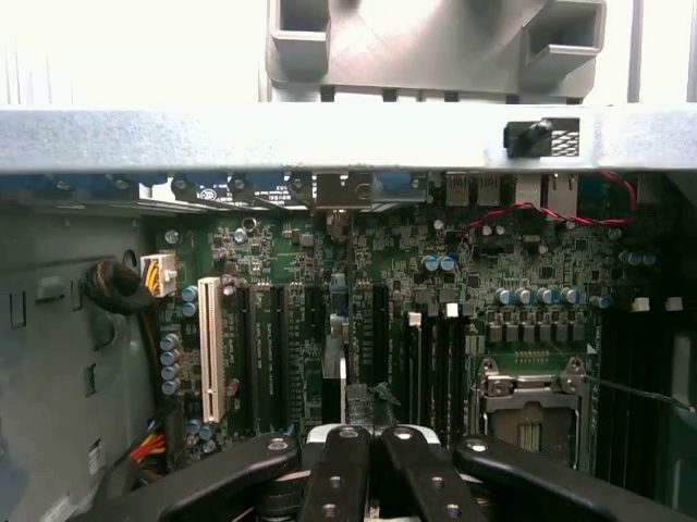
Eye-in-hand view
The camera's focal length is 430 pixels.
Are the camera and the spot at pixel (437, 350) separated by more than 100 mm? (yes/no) yes
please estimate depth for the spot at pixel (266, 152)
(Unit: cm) 10.8 cm from the camera.
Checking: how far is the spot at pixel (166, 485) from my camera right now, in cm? The spot at pixel (166, 485) sits about 8.3 cm away.
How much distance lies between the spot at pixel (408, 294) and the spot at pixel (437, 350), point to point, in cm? I'd say 3.9 cm.
